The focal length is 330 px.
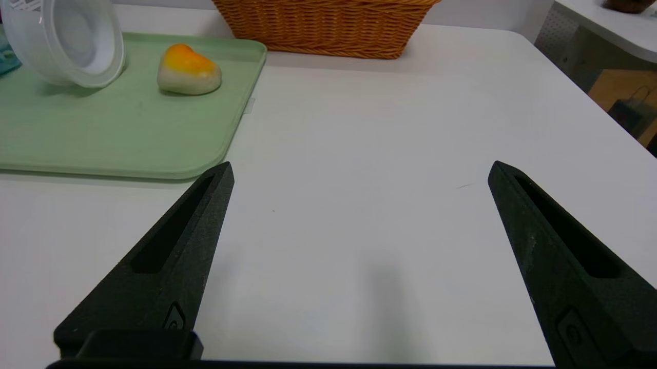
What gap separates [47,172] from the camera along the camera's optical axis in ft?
0.842

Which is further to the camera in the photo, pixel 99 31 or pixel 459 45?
pixel 459 45

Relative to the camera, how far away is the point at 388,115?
1.131 feet

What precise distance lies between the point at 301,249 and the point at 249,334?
0.198 feet

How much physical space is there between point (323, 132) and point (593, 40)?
0.835m

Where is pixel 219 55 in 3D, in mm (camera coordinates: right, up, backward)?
(-142, 167, -423)

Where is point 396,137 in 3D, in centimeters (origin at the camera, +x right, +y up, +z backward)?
(6.2, 4.7, -31.6)

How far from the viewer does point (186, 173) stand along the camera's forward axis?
0.845 ft

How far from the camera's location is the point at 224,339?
0.173m

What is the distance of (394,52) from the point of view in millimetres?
439

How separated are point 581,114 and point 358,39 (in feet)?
0.896

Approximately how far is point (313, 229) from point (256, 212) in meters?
0.043

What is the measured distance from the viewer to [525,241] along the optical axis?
94 millimetres

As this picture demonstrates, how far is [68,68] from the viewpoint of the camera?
305 mm

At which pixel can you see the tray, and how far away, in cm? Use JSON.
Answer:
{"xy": [117, 139], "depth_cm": 29.0}

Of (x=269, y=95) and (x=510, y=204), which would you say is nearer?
(x=510, y=204)

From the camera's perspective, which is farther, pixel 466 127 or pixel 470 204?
pixel 466 127

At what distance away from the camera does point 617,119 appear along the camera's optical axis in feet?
4.509

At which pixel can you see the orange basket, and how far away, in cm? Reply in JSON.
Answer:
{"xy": [328, 25], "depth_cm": 41.0}
